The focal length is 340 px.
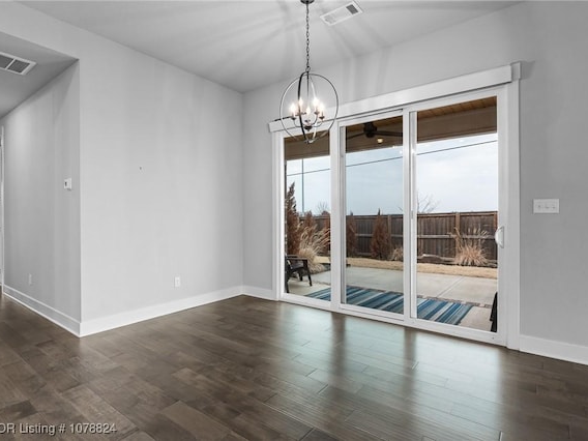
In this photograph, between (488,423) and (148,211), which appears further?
(148,211)

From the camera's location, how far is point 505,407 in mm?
2142

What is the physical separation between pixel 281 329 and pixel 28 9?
3.78 m

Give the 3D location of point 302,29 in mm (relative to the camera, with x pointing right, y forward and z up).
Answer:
(86, 3440, 1916)

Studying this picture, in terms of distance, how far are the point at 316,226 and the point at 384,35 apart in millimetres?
2332

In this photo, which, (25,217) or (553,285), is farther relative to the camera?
(25,217)

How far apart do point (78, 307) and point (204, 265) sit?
158 cm

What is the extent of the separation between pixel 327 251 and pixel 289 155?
1.46 meters

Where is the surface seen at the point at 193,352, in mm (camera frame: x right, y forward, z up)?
(-879, 2960, -1147)

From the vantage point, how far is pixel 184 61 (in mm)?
4121

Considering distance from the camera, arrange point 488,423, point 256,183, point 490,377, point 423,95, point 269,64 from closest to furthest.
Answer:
1. point 488,423
2. point 490,377
3. point 423,95
4. point 269,64
5. point 256,183

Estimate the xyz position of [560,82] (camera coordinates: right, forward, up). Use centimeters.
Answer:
(221, 289, 115)

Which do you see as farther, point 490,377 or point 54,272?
point 54,272

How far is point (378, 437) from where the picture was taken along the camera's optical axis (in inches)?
72.2

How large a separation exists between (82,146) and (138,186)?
692 millimetres

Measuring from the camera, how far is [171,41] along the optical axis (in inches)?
144

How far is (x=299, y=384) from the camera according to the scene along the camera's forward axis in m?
2.39

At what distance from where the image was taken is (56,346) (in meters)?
3.08

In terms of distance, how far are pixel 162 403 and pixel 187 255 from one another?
2.45m

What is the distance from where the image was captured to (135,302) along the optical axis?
3827 millimetres

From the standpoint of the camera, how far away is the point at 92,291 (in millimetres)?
3450

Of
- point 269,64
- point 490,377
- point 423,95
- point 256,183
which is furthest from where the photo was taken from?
point 256,183

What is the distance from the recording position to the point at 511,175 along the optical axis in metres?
3.11
